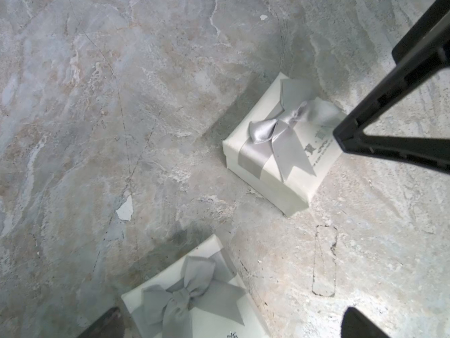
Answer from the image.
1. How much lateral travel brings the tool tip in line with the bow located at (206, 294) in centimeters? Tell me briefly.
1.7cm to the left, roughly.
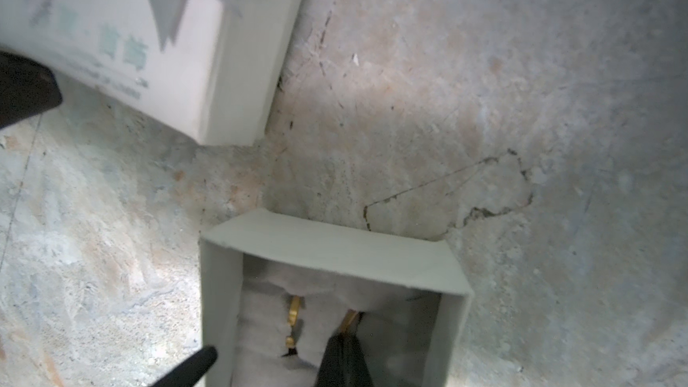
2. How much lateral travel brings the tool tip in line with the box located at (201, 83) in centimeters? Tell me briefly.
3.4cm to the left, roughly.
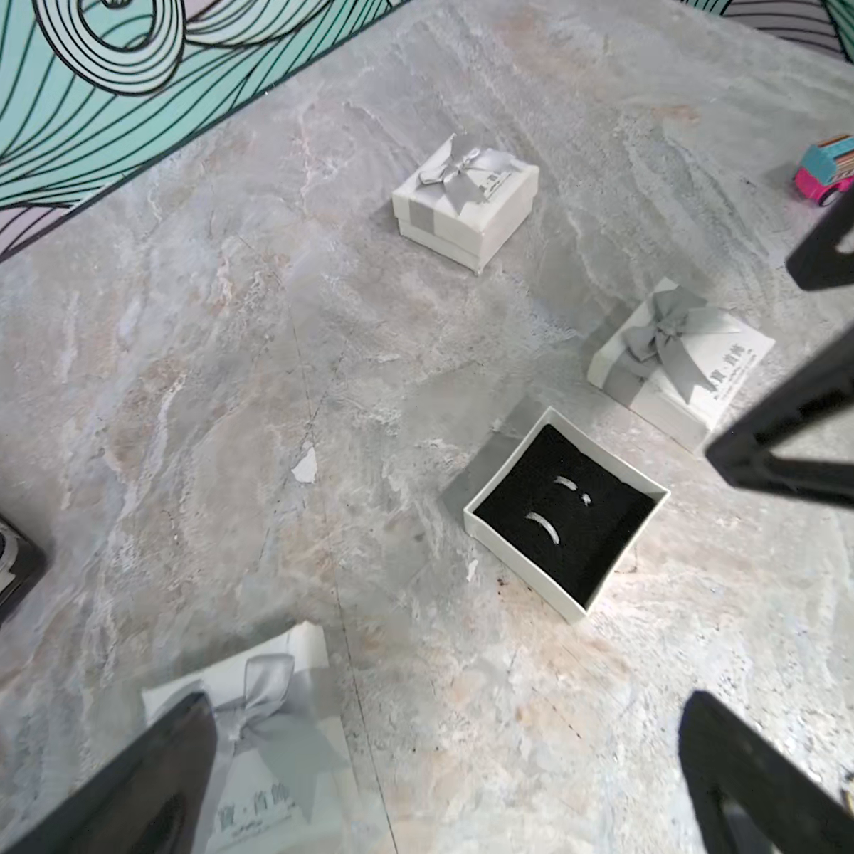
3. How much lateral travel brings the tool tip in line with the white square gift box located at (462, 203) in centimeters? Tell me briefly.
1.1cm to the right, roughly.
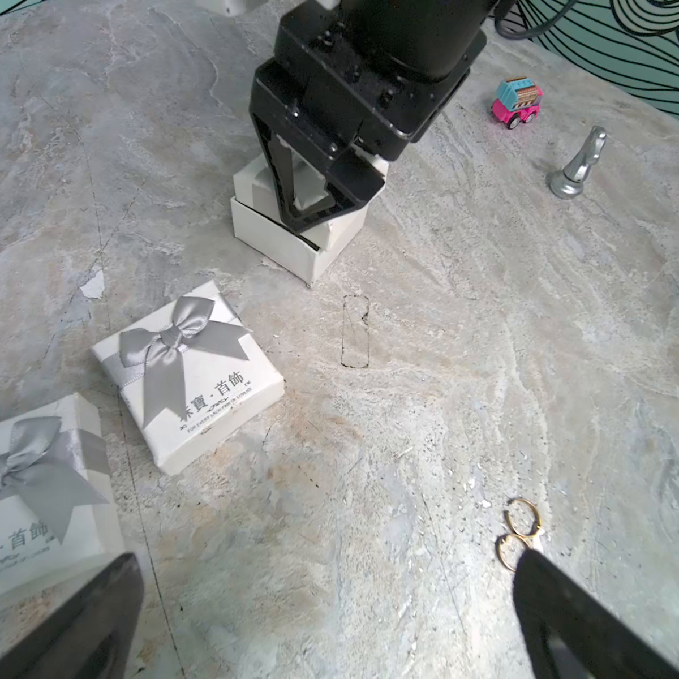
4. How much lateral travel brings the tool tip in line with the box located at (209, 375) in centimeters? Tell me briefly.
6.3cm to the left, roughly.
